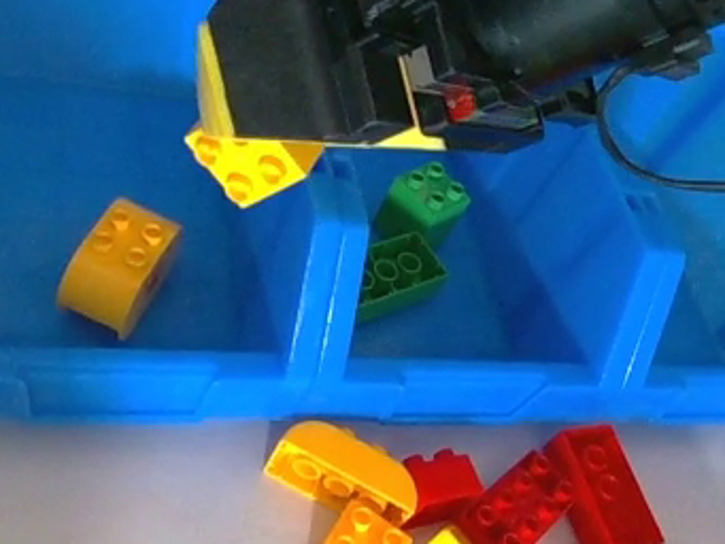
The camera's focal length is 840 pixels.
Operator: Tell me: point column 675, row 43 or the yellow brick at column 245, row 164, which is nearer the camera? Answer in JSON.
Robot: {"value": "point column 675, row 43"}
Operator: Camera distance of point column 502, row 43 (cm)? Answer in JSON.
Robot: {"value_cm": 22}
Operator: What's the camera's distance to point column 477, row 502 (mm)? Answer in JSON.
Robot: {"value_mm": 369}
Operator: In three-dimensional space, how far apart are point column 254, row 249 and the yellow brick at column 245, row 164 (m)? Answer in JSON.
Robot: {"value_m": 0.11}
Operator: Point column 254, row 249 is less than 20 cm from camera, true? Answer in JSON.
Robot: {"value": false}
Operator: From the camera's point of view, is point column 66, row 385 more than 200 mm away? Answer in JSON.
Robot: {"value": true}
